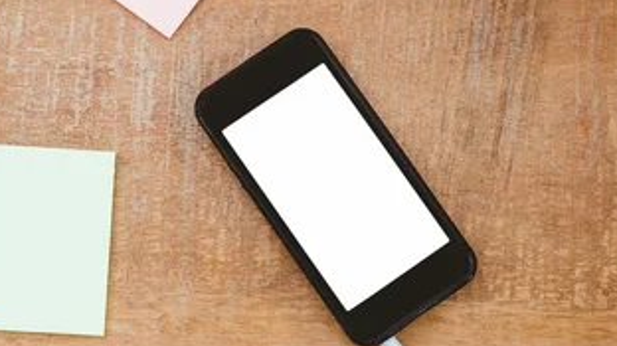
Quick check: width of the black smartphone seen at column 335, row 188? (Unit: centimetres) 5.9 cm or so.
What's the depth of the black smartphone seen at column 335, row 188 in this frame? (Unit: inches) Its depth is about 24.2 in.
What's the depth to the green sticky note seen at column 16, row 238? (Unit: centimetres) The green sticky note seen at column 16, row 238 sits about 61.7 cm away.
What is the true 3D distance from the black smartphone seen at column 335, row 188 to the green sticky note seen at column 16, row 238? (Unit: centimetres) That's roughly 13.2 cm.
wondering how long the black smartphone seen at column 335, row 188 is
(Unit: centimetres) That's around 12.4 cm.
